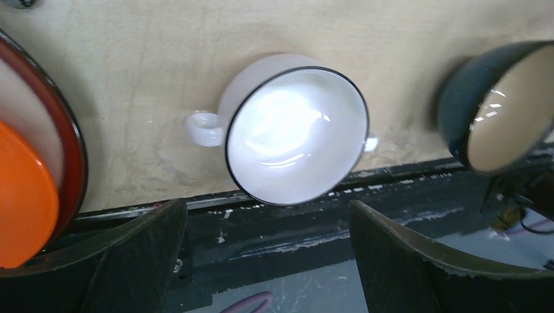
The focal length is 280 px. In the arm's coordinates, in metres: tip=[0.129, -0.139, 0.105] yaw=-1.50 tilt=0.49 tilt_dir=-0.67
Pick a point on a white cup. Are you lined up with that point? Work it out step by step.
White cup: pixel (289, 124)
Going straight down, the gripper lands at: (242, 156)
Error right in the picture ≈ 0.052 m
Error up in the picture ≈ 0.002 m
Picture right, in the arm's axes = (cos(yaw), sin(yaw)) = (cos(-1.50), sin(-1.50)) = (0.071, -0.997)
Picture up, in the arm's axes = (-sin(yaw), cos(yaw)) = (0.997, 0.071)
Move = error right * picture right + error up * picture up = 0.052 * (0.071, -0.997) + 0.002 * (0.997, 0.071) = (0.006, -0.052) m
Target = tip + move = (0.129, -0.139) + (0.006, -0.052) = (0.135, -0.191) m
Distance to move = sqrt(0.006^2 + (-0.052)^2) = 0.052 m
Lined up (within 0.02 m)? 0.052 >= 0.02, so no
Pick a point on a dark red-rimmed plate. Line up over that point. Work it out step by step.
Dark red-rimmed plate: pixel (14, 55)
Going straight down, the gripper lands at: (242, 156)
Error right in the picture ≈ -0.112 m
Error up in the picture ≈ 0.069 m
Picture right, in the arm's axes = (cos(yaw), sin(yaw)) = (cos(-1.50), sin(-1.50)) = (0.071, -0.997)
Picture up, in the arm's axes = (-sin(yaw), cos(yaw)) = (0.997, 0.071)
Move = error right * picture right + error up * picture up = -0.112 * (0.071, -0.997) + 0.069 * (0.997, 0.071) = (0.061, 0.117) m
Target = tip + move = (0.129, -0.139) + (0.061, 0.117) = (0.190, -0.022) m
Distance to move = sqrt(0.061^2 + 0.117^2) = 0.132 m
Lined up before the move (within 0.02 m)? 0.132 >= 0.02, so no
